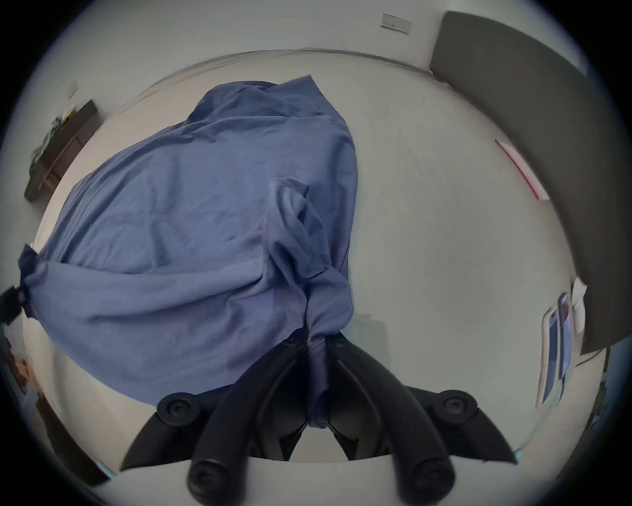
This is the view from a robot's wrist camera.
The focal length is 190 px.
distance camera to pixel column 177, row 169 - 7 inches
pixel column 257, row 319 depth value - 5 inches
deeper object, pixel column 265, row 120 vs pixel column 250, row 242 - pixel column 265, row 120
